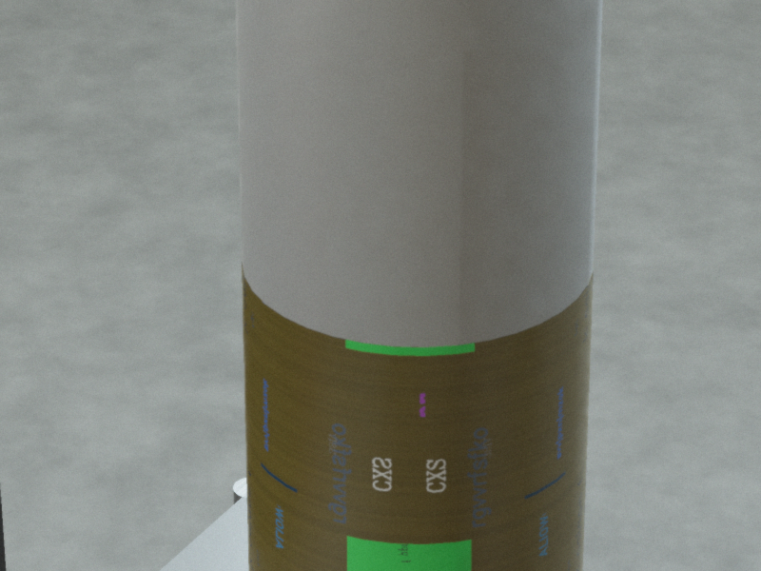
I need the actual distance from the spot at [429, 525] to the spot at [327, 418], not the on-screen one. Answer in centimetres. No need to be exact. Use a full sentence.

In the real scene, the spot at [429, 525] and the spot at [327, 418] are separated by 4 centimeters, point to point.

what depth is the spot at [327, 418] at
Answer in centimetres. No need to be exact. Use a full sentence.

Looking through the camera, the spot at [327, 418] is about 81 centimeters away.

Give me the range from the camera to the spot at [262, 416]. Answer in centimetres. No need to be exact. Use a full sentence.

The distance between the lens and the spot at [262, 416] is 83 centimeters.

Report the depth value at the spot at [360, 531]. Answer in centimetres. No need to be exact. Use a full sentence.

From the viewpoint of this photo, the spot at [360, 531] is 82 centimeters away.

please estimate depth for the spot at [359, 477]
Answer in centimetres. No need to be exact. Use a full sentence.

The spot at [359, 477] sits 81 centimeters from the camera.

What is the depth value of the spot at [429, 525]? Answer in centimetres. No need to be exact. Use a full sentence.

Seen from the camera, the spot at [429, 525] lies at a depth of 82 centimeters.

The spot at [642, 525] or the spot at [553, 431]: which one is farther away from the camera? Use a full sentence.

Measured from the camera, the farther of the spot at [642, 525] and the spot at [553, 431] is the spot at [642, 525].

